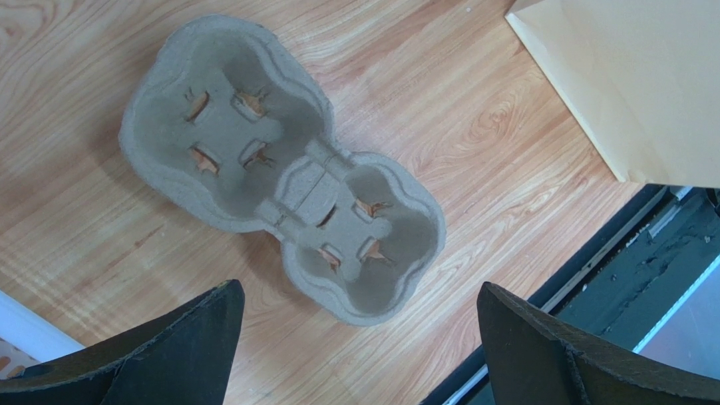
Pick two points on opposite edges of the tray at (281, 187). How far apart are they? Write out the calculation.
Physical span ≈ 20.7 cm
Edges: (151, 67), (430, 264)
Span in pixels = sqrt((430 - 151)^2 + (264 - 67)^2) = 342 px
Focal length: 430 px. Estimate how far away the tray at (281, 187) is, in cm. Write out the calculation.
Depth = focal length * physical span / span in pixels = 430 * 20.7 / 342 = 26.0 cm
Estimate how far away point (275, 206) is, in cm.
26.7
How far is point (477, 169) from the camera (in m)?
0.365
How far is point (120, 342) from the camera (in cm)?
9.3
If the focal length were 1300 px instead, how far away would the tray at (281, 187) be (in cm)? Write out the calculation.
Depth = focal length * physical span / span in pixels = 1300 * 20.7 / 342 = 78.7 cm
